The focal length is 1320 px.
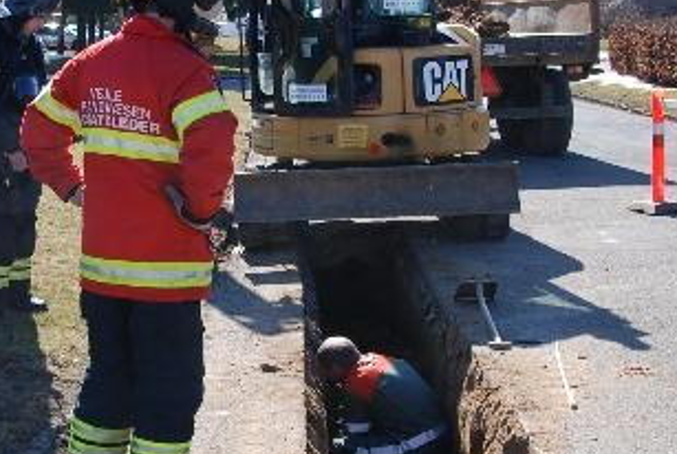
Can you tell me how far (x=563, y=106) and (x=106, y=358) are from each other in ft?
41.7

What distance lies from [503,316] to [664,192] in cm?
556

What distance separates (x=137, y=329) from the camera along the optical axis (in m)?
4.72

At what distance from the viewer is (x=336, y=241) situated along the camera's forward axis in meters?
11.1

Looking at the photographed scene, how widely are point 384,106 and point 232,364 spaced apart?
12.6ft

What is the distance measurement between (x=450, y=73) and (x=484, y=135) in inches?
22.4

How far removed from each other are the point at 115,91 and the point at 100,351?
37.9 inches

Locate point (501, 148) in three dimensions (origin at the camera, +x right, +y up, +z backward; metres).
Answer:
(2.13, 1.04, -17.99)

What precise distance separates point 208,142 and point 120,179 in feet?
1.19

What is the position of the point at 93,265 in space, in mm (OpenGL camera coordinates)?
(-882, -140, -4722)

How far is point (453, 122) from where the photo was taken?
10688mm

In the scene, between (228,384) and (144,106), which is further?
(228,384)

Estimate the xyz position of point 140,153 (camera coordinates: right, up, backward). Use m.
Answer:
(-0.70, 0.26, -4.63)

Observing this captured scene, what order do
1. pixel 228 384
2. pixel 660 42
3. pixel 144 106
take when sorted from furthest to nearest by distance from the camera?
pixel 660 42, pixel 228 384, pixel 144 106

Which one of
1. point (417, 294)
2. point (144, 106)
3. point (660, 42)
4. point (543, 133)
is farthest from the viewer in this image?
point (660, 42)

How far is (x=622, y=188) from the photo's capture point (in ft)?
46.7

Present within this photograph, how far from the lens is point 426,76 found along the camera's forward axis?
1055 cm

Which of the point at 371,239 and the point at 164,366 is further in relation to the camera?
the point at 371,239

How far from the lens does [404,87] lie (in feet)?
34.5

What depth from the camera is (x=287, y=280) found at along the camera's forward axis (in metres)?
9.41

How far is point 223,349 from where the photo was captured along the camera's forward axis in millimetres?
7544

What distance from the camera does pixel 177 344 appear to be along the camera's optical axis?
4730 mm

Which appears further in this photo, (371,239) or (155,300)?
(371,239)
